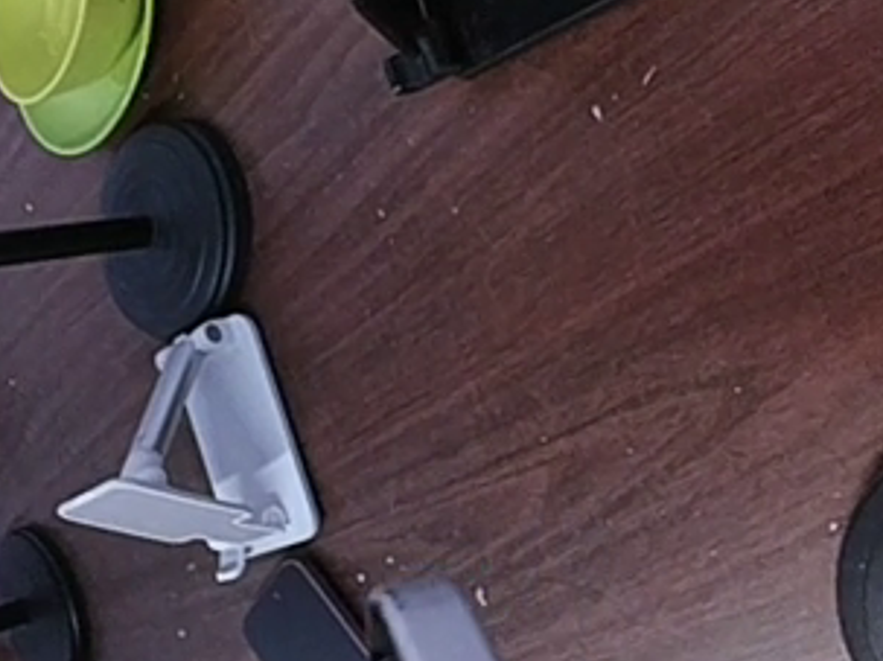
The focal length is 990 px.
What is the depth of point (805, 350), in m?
0.301
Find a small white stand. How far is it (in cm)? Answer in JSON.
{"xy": [217, 382], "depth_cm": 46.7}
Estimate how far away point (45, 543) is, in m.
0.615
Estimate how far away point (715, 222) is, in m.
0.314
